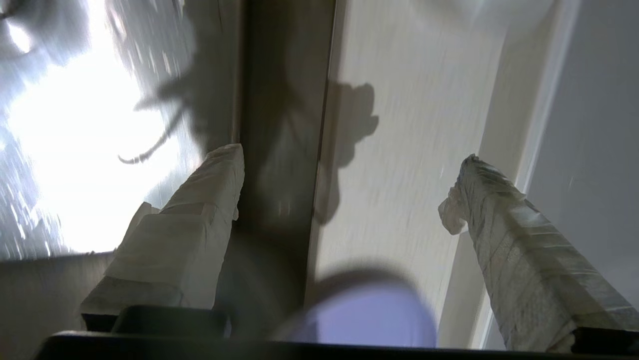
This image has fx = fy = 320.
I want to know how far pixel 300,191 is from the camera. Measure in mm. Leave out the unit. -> 264
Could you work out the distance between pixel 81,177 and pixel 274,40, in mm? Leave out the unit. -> 251
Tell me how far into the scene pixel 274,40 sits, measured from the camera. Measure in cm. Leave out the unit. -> 29.5
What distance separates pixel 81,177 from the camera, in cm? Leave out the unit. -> 33.8
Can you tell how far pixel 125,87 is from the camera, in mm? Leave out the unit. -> 335
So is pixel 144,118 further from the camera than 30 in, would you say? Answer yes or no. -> No.
